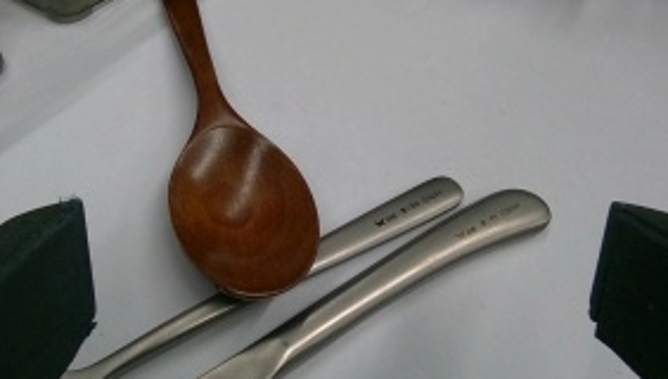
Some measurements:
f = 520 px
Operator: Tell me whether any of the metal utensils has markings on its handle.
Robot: Yes, there are small dark markings on the metal handles.
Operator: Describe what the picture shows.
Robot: A brown wooden spoon rests across one of two silver metal utensils on a pale surface, with dark gripper fingers at the left and right edges.
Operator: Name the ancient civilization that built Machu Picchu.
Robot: The Inca.
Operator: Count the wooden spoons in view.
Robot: One wooden spoon.
Operator: Distance of the wooden spoon @ [240, 207] from the lens? Measure in centimeters. Format: JSON
Robot: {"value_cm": 14.3}
